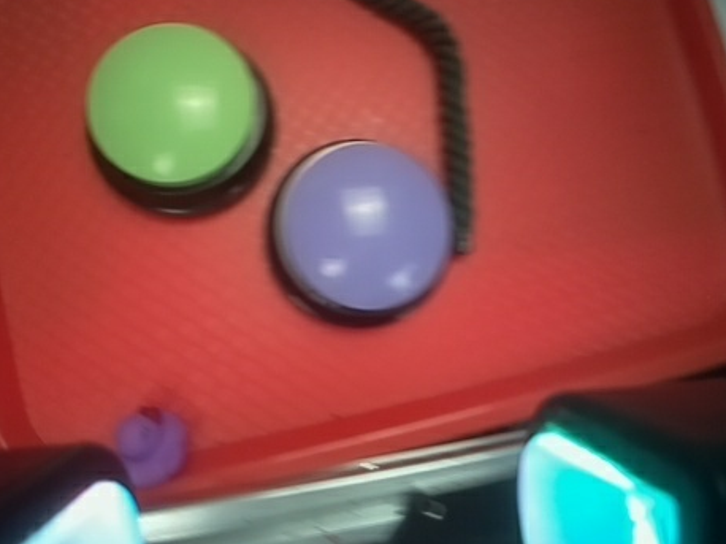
What distance separates the surface at (279, 18) from the surface at (368, 233), in cm? Answer: approx. 13.3 centimetres
Judging from the image, how far is the surface at (509, 440) from the surface at (34, 416), in cm? Answer: approx. 23.5 centimetres
What's the as-the-crow-flies distance from the surface at (496, 433) to the surface at (712, 205), in cm? Answer: approx. 18.2 centimetres
How far away from the viewer does the surface at (712, 205) sit, in cm? Answer: approx. 29.7 centimetres
Estimate the camera's range to the surface at (61, 344). (Unit: cm) Answer: approx. 24.4 centimetres
